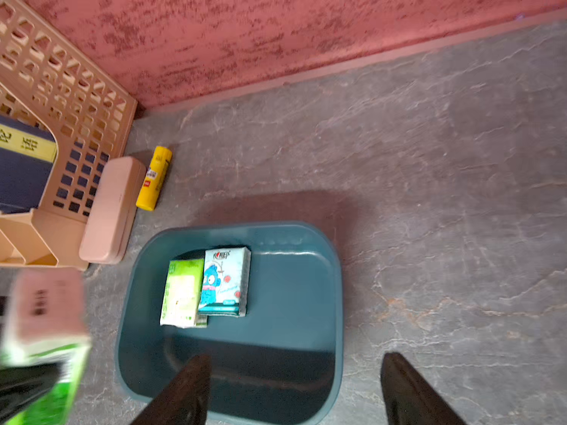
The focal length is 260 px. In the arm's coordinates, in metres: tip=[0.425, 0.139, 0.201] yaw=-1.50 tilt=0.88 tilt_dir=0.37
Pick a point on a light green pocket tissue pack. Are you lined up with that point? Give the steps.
Light green pocket tissue pack: at (44, 335)
Going straight down, the gripper lands at: (346, 348)
Gap right in the image ≈ -0.123 m
Gap up in the image ≈ 0.010 m
Image right, in the arm's axes = (cos(yaw), sin(yaw)) = (cos(-1.50), sin(-1.50)) = (0.071, -0.997)
Image up, in the arm's axes = (-sin(yaw), cos(yaw)) = (0.997, 0.071)
Move = gap right * image right + gap up * image up = -0.123 * (0.071, -0.997) + 0.010 * (0.997, 0.071) = (0.001, 0.123) m
Goal = tip + move = (0.425, 0.139) + (0.001, 0.123) = (0.426, 0.262) m
Length of the move = sqrt(0.001^2 + 0.123^2) = 0.123 m
Lined up (within 0.02 m)? 0.123 >= 0.02, so no
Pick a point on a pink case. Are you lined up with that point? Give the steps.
Pink case: at (107, 230)
Going straight down, the gripper lands at: (346, 348)
Gap right in the image ≈ -0.354 m
Gap up in the image ≈ 0.142 m
Image right, in the arm's axes = (cos(yaw), sin(yaw)) = (cos(-1.50), sin(-1.50)) = (0.071, -0.997)
Image up, in the arm's axes = (-sin(yaw), cos(yaw)) = (0.997, 0.071)
Move = gap right * image right + gap up * image up = -0.354 * (0.071, -0.997) + 0.142 * (0.997, 0.071) = (0.116, 0.363) m
Goal = tip + move = (0.425, 0.139) + (0.116, 0.363) = (0.541, 0.502) m
Length of the move = sqrt(0.116^2 + 0.363^2) = 0.381 m
Lined up (within 0.02 m)? 0.381 >= 0.02, so no
